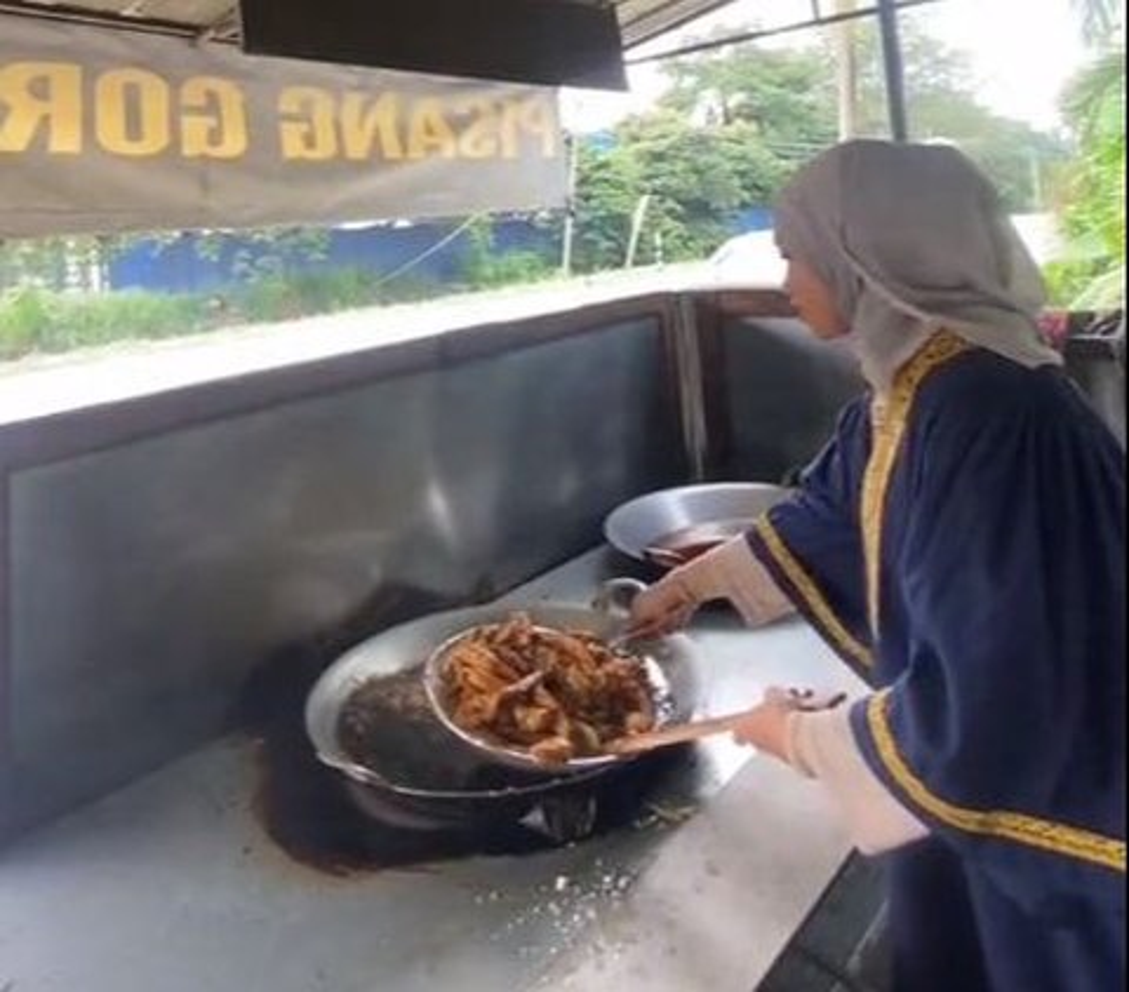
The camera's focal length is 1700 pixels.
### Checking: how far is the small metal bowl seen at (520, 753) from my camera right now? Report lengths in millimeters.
2220

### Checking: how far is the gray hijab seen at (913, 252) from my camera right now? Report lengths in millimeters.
1869

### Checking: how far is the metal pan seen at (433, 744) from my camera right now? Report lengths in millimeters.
2389

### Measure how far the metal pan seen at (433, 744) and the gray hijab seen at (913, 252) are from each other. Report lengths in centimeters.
99

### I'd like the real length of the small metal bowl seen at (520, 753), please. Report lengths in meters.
0.34

